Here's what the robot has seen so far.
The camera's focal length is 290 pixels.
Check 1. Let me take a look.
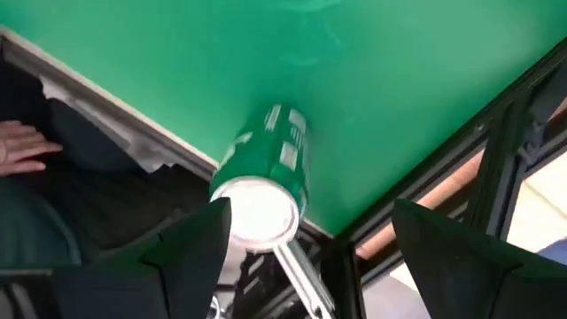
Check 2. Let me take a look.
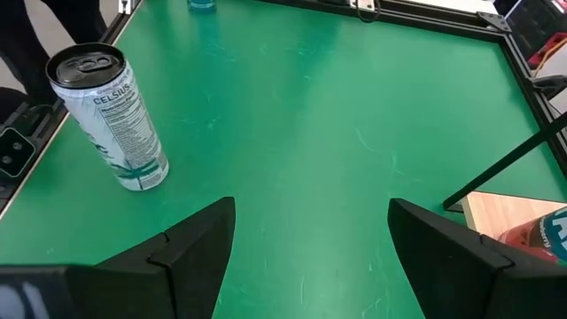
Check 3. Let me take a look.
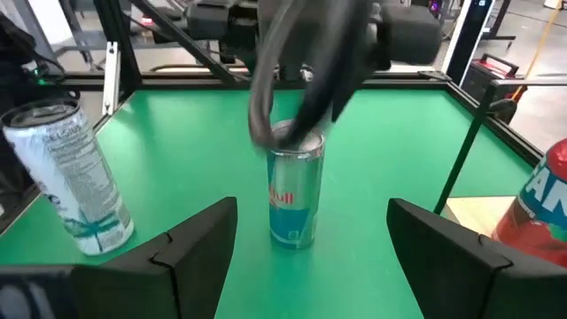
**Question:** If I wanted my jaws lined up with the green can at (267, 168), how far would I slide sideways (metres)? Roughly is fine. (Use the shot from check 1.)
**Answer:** left by 0.02

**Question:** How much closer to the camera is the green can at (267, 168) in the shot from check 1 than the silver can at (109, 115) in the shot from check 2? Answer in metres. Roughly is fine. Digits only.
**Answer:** 0.06

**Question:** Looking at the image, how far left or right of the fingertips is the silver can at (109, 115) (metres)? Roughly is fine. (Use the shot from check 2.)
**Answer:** left by 0.15

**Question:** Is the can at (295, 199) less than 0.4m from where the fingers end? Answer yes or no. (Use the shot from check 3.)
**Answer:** Yes.

